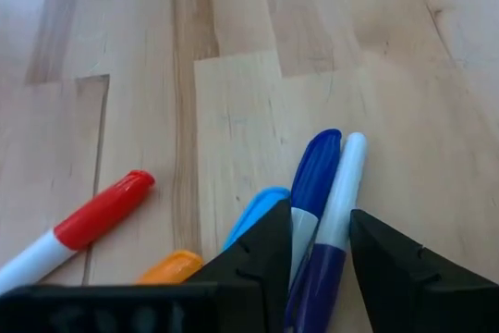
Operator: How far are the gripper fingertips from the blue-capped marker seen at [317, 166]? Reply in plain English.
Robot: Distance from the fingertips to the blue-capped marker seen at [317, 166]: 2 cm.
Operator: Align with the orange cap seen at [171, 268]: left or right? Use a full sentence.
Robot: The orange cap seen at [171, 268] is positioned to the gripper's left.
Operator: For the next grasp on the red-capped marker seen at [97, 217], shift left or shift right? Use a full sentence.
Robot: The lateral correction needed for the red-capped marker seen at [97, 217] is to the left.
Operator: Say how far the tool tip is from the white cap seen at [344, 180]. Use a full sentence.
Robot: Right now, the white cap seen at [344, 180] is 2 cm from the gripper tips.
